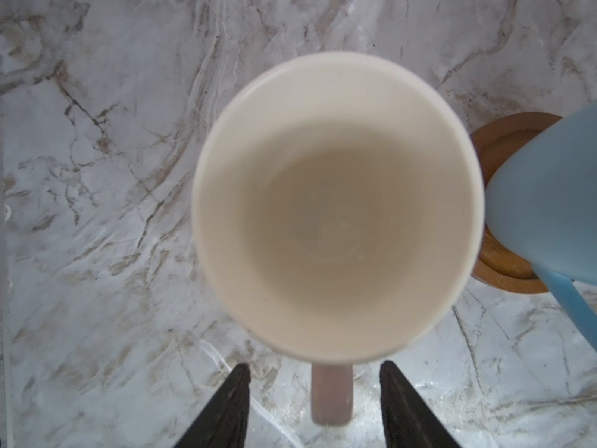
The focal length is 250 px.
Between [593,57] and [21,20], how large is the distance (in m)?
0.41

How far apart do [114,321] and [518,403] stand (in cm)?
29.9

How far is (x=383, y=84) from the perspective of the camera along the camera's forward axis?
7.3 cm

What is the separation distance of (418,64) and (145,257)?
0.23m

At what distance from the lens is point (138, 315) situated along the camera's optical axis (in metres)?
0.19

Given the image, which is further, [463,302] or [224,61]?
[224,61]

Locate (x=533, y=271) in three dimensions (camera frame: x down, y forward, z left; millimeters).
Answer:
(29, 155, -155)

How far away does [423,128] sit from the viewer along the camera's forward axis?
2.94 inches

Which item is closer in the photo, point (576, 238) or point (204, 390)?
point (576, 238)

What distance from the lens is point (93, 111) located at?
200 millimetres

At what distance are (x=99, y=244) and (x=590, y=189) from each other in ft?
0.91

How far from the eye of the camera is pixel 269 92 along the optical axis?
0.08 meters

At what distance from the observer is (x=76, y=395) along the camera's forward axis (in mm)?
198

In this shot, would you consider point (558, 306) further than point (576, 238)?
Yes

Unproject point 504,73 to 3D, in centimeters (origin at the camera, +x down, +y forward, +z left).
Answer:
(-9.6, 16.8, -14.1)

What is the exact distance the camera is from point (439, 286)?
0.07m

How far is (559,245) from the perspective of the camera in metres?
0.10
